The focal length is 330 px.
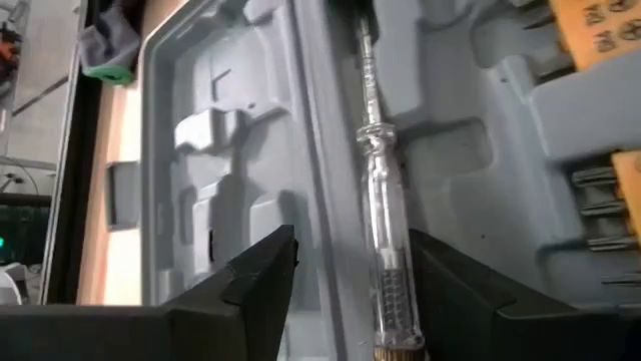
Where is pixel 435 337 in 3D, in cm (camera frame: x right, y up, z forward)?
(2.8, -3.9, 8.2)

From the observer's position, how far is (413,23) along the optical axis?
97 millimetres

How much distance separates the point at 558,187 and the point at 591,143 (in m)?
0.012

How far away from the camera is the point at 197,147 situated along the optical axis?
0.156m

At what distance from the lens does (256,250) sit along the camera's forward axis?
0.274ft

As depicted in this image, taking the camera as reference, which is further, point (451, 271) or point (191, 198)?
point (191, 198)

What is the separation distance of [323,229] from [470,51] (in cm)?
6.7

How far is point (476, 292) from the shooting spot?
0.063 m

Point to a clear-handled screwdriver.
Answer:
[379, 191]

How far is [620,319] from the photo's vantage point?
0.036 metres

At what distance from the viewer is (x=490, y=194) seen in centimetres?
8.5

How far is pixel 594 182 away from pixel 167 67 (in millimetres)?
206

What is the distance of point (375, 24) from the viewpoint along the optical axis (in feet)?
0.347

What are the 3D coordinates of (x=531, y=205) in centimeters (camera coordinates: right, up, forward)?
(5.2, -0.5, 8.0)

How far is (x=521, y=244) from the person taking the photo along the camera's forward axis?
8.1 centimetres

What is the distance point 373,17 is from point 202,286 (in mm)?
95

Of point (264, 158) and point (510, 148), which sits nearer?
point (510, 148)

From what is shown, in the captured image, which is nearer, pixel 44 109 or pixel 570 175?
pixel 570 175
